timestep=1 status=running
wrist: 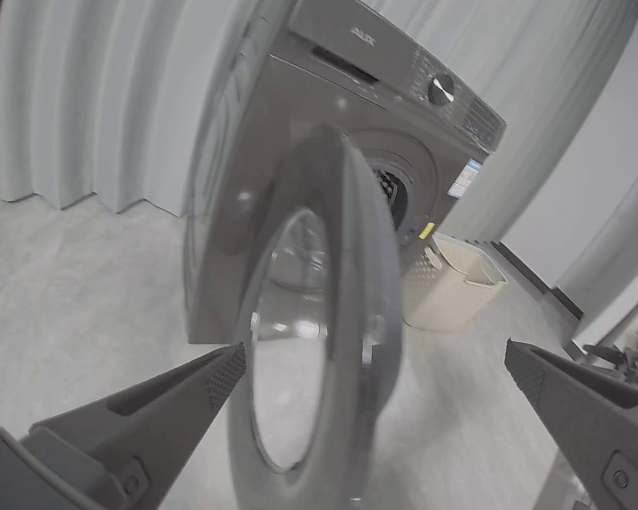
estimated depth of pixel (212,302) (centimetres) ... 61.8
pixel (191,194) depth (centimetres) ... 93.2
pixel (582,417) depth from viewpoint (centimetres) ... 4.8
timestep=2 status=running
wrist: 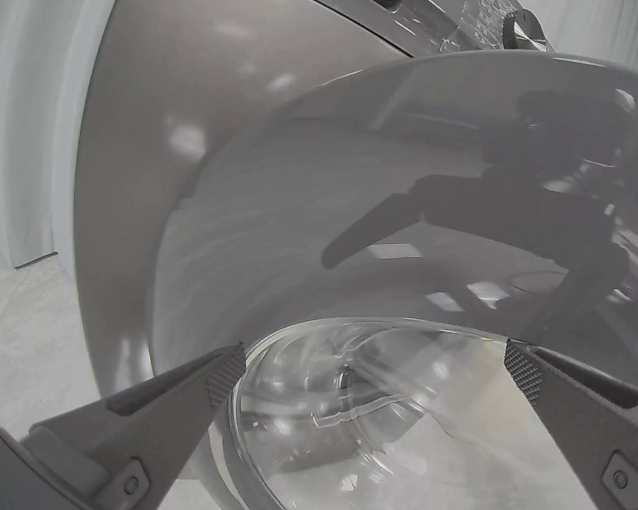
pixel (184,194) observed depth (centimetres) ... 17.9
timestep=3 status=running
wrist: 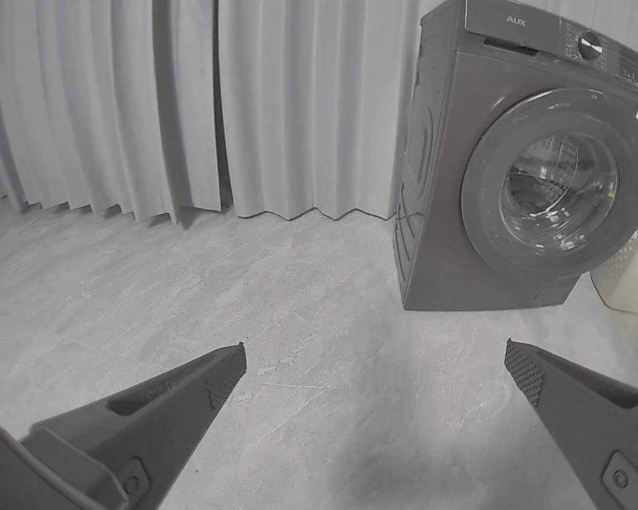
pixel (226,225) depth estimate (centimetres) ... 121.6
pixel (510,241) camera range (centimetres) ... 56.7
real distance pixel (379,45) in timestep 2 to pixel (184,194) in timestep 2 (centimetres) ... 16.7
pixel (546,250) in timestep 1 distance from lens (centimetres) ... 208.5
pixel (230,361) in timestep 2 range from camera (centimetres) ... 10.0
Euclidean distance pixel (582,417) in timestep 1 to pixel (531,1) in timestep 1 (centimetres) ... 170.6
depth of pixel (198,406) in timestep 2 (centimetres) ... 7.8
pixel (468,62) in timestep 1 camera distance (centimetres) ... 94.6
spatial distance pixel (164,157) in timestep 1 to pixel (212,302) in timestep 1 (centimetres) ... 57.5
